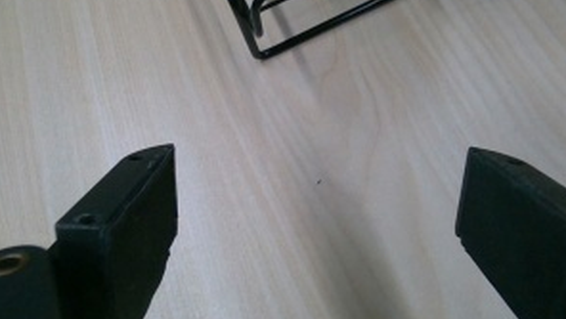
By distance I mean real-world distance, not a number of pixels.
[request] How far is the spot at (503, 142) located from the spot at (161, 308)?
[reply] Best guess: 15.0 centimetres.
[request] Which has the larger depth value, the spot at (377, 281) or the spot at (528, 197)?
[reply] The spot at (377, 281) is further away.
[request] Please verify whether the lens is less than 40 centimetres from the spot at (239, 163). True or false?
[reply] True.
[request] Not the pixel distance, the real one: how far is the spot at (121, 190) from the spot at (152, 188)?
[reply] About 0.7 centimetres apart.
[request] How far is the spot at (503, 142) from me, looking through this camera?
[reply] About 16.4 centimetres.
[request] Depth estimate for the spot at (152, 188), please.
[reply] Looks like 8.3 centimetres.
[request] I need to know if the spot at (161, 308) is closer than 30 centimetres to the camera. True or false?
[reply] True.
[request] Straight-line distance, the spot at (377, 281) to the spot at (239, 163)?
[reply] Straight line: 7.3 centimetres.
